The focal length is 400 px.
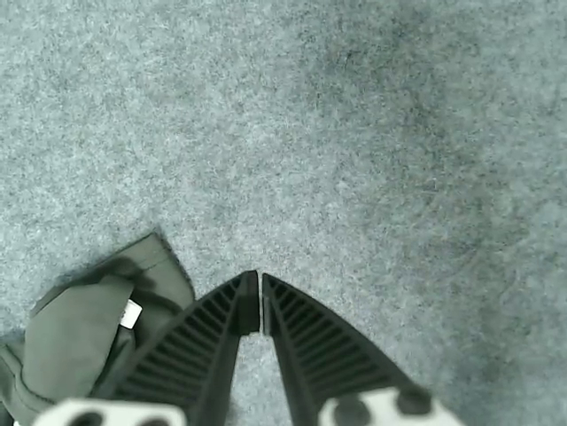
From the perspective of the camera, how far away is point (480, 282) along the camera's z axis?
24.3cm

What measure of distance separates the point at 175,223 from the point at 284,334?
16.9 cm

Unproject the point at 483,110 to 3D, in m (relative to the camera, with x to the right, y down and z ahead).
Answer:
(0.115, -0.059, 0.229)

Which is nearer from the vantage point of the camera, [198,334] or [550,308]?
[198,334]

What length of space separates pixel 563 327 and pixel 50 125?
34.1 centimetres

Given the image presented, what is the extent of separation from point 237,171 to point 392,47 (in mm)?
115

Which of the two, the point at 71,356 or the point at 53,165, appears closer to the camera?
the point at 71,356

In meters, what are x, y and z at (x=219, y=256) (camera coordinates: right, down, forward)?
(-0.040, 0.027, 0.255)

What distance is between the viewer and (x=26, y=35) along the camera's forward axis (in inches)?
9.73

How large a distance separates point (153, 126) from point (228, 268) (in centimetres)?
10.0

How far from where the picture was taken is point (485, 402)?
0.253m

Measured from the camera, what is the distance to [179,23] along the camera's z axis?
237mm

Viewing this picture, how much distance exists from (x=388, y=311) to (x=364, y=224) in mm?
57

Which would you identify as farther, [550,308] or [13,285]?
[13,285]

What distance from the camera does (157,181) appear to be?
0.827ft

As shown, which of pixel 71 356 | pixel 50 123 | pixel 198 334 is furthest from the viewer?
pixel 50 123

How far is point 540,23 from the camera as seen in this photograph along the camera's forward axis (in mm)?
220

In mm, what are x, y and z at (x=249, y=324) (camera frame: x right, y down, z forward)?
(-10, 33, 121)

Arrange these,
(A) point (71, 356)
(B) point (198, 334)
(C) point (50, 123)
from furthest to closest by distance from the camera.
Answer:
(C) point (50, 123) → (A) point (71, 356) → (B) point (198, 334)

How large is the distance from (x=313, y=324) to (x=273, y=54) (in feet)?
0.588

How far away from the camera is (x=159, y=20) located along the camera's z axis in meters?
0.238

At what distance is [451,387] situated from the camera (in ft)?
0.833

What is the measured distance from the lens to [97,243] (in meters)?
0.261
